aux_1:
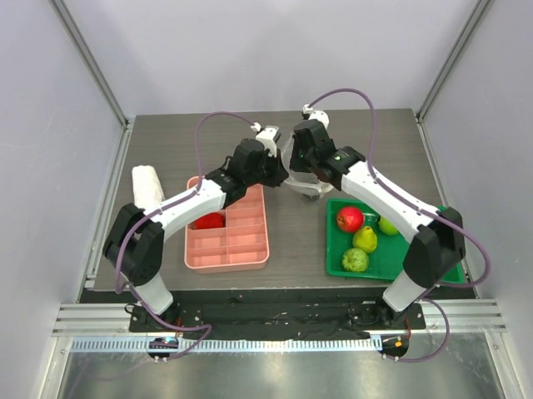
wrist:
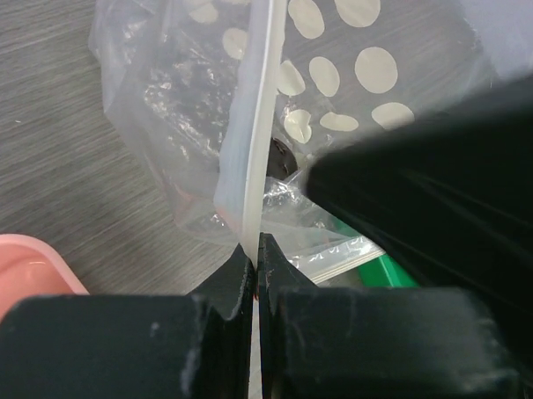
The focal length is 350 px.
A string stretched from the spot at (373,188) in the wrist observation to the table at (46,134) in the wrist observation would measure 27 centimetres.
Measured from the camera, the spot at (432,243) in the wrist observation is 8 centimetres away.
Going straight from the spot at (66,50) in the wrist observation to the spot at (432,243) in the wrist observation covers 31 centimetres.
